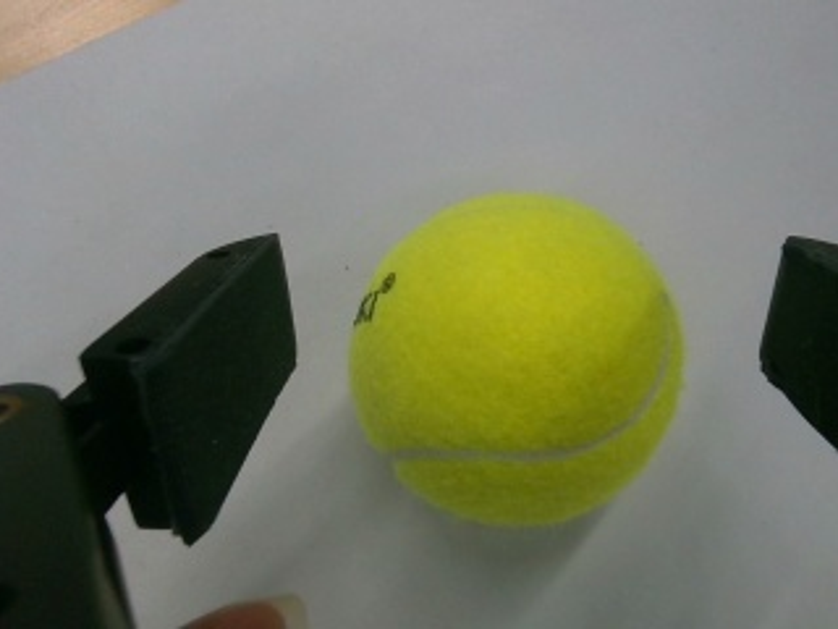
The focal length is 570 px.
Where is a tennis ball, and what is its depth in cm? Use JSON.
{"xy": [517, 342], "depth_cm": 8.7}
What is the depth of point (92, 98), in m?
0.17
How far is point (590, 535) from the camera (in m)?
0.14
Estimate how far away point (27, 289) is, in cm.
14.2
